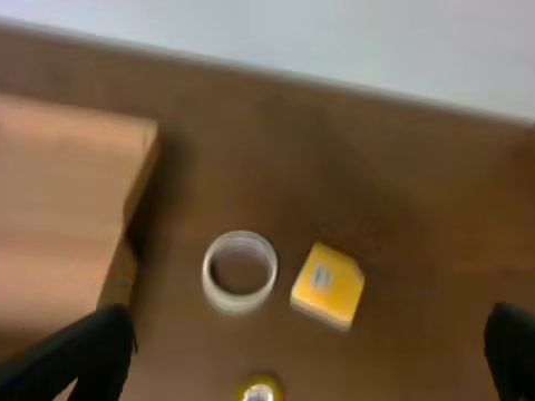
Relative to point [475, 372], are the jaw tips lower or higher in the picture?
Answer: higher
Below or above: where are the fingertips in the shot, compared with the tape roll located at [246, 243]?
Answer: below
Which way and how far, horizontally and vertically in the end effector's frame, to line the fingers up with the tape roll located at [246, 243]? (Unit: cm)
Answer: left by 8.2, down by 18.2
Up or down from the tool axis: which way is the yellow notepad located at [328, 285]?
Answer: down
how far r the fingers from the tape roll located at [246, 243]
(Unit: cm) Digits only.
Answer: 39.5
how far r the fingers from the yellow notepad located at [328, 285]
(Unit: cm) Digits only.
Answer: 37.8
